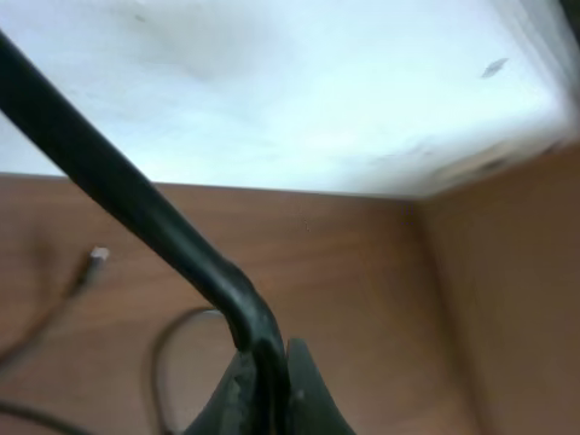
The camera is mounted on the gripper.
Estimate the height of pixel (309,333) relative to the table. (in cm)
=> about 0.0 centimetres
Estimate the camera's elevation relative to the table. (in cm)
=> about 39.2 centimetres
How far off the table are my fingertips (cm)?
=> about 32.2 centimetres
